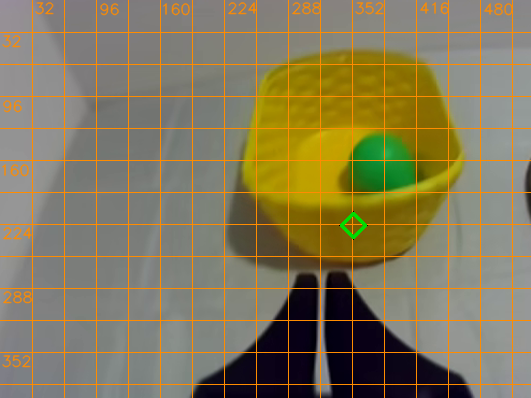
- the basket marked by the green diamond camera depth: 33.8 cm.
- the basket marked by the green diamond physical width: 19.2 cm.
